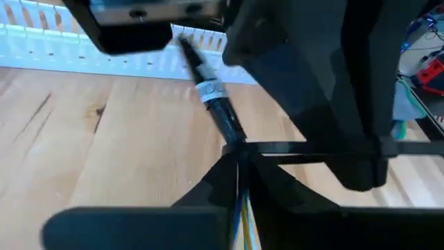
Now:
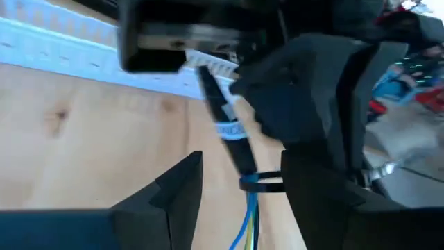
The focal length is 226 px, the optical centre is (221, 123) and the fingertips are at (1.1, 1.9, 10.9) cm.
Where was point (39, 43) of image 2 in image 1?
[76, 48]
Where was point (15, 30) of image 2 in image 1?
[56, 41]
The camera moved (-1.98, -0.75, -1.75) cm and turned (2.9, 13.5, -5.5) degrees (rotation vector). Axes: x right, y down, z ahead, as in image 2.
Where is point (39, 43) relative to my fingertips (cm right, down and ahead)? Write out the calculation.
In image 1: (76, 48)
Lens distortion: small
With the camera's turn undone = (76, 48) rotated by (-2.9, -13.5, 5.5) degrees = (-1, 28)
Shift in x = -1 − 39 = -40 px
Pixels from centre = -1 − 221 = -222 px
Depth = (focal length × move right − pixels from centre × move ahead) / shift = (226 × (-1.98) − (-222) × (-1.75)) / (-40) = (-447.48 − 388.5) / (-40) = -835.98 / (-40) = 20.9 cm
Right of the camera ≈ -17.0 cm
Down from the camera ≈ -7.6 cm
Offset = (right, down, depth) − fingertips = (-17.0, -7.6, 20.9) − (1.1, 1.9, 10.9) = (-18.1, -9.5, 10.0) cm
Would closing now pinch that exact spot? no
